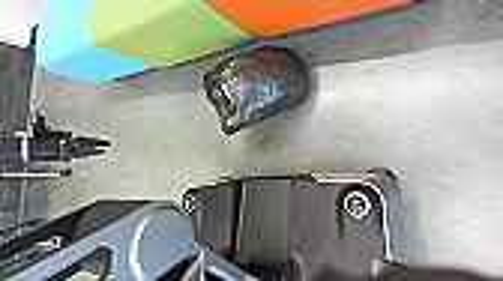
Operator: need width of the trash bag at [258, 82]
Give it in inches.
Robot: About 8.6 inches, judging by the image.
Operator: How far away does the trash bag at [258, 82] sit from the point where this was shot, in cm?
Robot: The depth is 87.0 centimetres.
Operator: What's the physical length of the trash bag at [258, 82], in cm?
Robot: About 35.8 centimetres.
